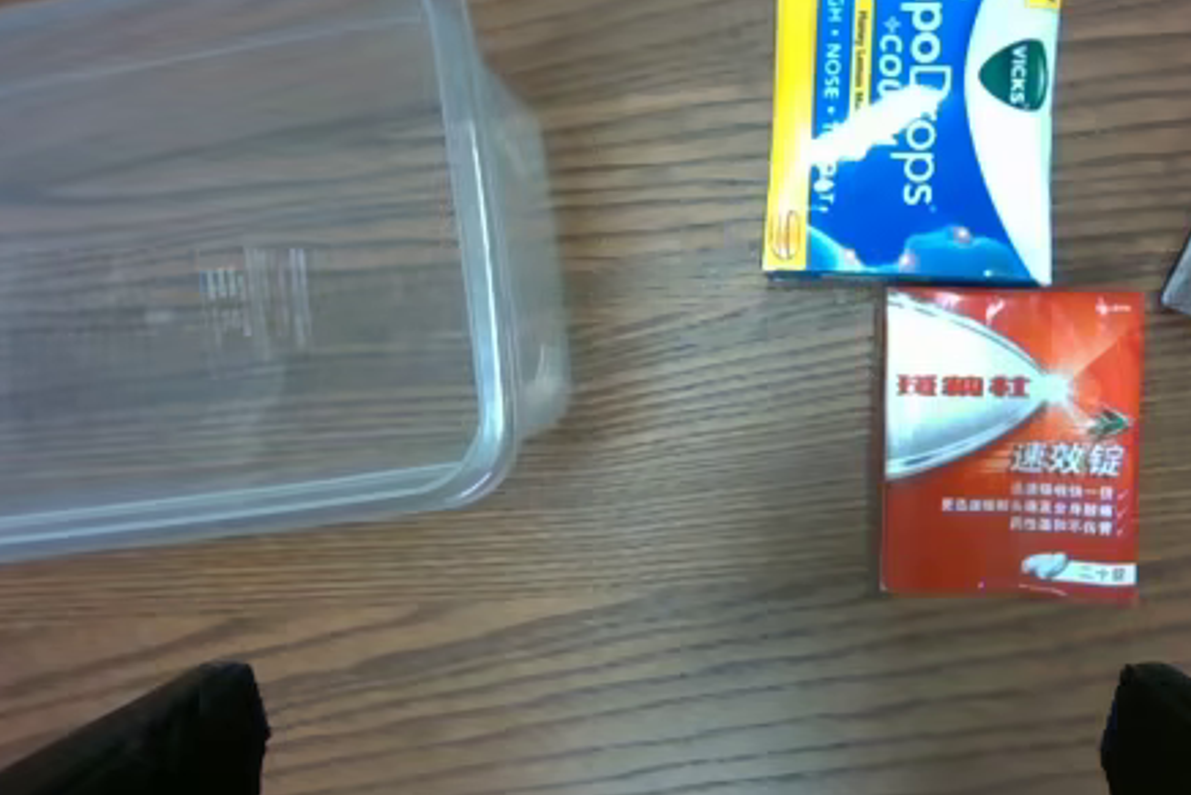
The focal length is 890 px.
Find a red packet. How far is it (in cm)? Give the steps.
Pixel: (1012, 416)
Endpoints: (1006, 591), (1014, 293)
Size in the image = √((1014 - 1006)² + (591 - 293)²) = 298 px
Real size ≈ 8.4 cm
Distance = focal length · real size / size in the image = 890 · 8.4 / 298 = 25.1 cm
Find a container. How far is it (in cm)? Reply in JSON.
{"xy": [184, 304], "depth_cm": 32.0}
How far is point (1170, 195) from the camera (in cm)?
26.9
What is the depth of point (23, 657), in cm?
33.4
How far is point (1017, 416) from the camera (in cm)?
24.7
